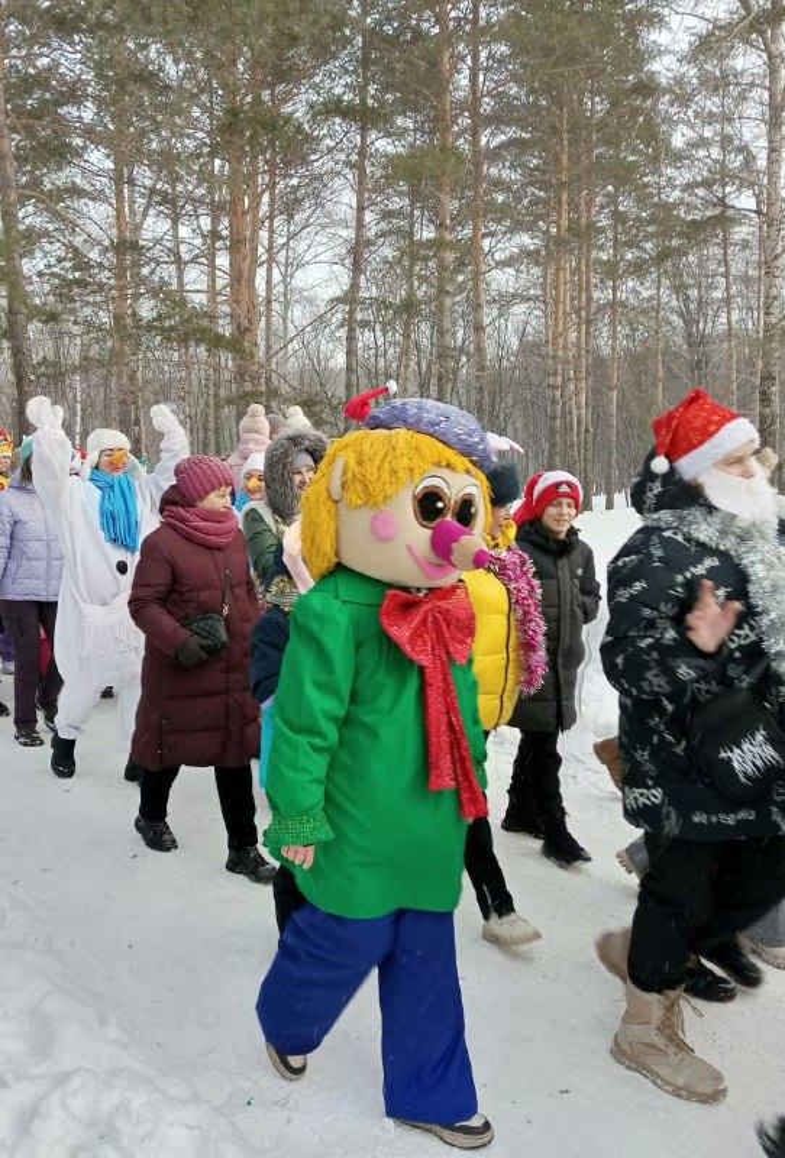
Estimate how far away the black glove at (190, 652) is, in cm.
362.1
